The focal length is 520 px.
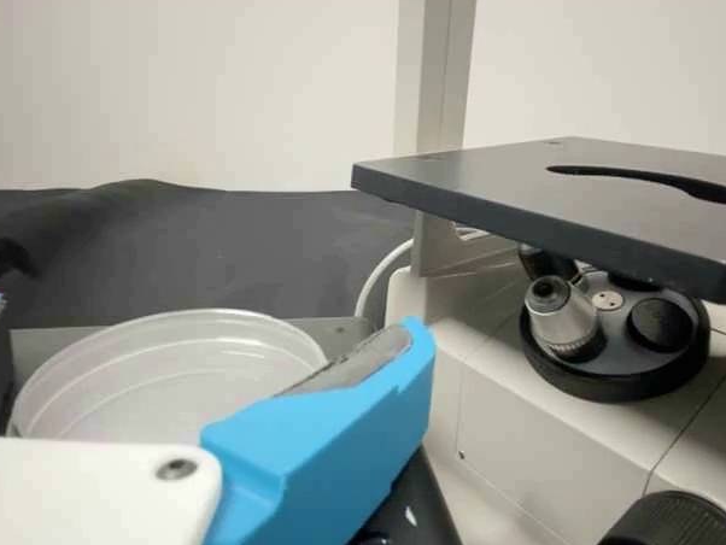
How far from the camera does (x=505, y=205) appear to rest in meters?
0.180

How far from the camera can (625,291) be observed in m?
0.245

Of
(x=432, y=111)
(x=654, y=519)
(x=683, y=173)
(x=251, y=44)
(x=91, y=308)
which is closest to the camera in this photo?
(x=654, y=519)

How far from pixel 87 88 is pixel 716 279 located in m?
1.045

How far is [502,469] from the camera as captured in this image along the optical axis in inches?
10.27

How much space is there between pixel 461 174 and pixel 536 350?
89 mm

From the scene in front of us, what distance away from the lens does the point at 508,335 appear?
10.88 inches

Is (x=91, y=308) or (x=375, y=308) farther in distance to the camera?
(x=91, y=308)

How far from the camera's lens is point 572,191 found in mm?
195

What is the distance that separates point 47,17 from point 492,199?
100.0cm

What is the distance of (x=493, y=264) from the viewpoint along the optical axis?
0.311 meters

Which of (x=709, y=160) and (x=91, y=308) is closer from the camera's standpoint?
(x=709, y=160)

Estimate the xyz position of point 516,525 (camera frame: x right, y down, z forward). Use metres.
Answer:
(0.076, 0.125, 0.259)

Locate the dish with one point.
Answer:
(153, 375)

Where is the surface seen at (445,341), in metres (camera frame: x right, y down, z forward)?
(0.044, 0.037, 0.278)

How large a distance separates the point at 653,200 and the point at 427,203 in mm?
81

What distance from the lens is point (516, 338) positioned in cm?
27.3

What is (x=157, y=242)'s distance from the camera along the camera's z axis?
66.3cm
